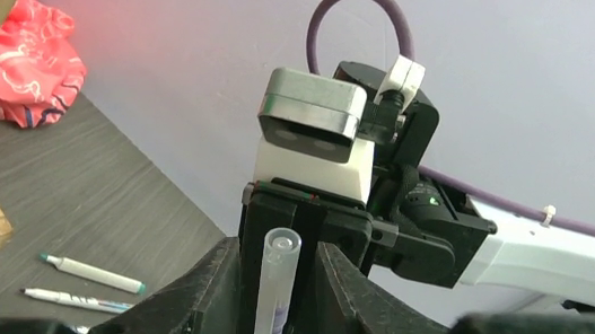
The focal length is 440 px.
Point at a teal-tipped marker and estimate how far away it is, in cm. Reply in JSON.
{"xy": [64, 264], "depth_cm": 42.3}
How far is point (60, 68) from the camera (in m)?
0.524
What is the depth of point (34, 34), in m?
0.583
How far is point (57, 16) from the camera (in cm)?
64.2
